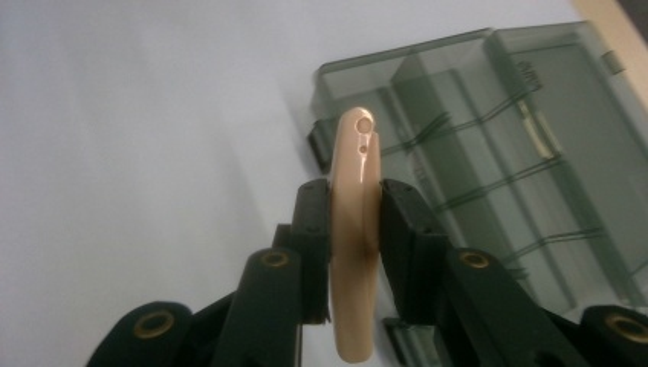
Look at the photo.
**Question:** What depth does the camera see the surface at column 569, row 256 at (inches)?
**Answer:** 8.5 inches

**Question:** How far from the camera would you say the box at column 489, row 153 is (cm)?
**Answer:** 23.9 centimeters

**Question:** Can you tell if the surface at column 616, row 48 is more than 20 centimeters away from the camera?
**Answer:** yes

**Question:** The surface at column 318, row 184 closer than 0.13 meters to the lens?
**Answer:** yes

